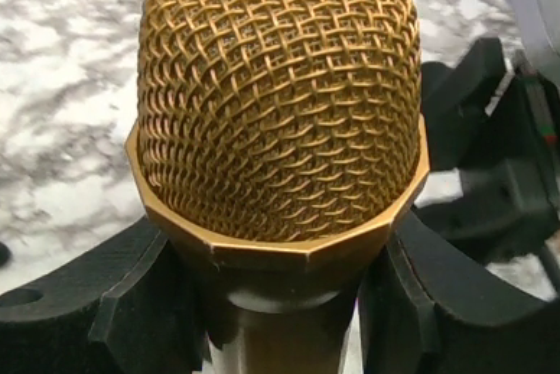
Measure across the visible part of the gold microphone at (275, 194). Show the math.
Physical size ≈ 4.3 cm
Opposite edges: (140, 194), (416, 194)
Size in pixels = 416 − 140 = 276 px
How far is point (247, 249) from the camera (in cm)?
8.2
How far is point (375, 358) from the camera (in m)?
0.099
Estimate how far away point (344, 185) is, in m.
0.081
